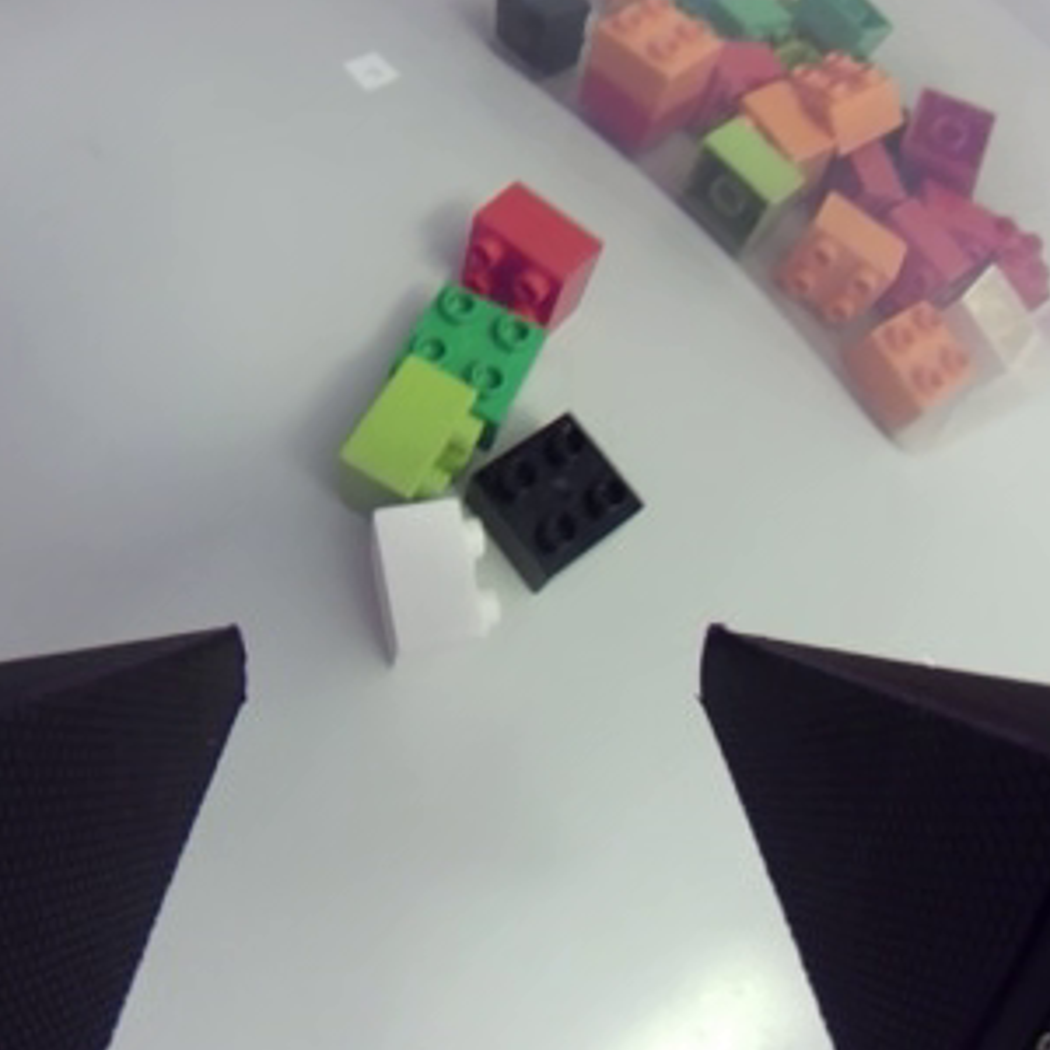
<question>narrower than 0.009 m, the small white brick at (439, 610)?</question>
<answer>nope</answer>
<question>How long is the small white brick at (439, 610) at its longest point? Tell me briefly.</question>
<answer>About 0.031 m, I think.</answer>
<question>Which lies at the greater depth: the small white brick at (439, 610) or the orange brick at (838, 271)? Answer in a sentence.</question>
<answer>The orange brick, it's more distant.</answer>
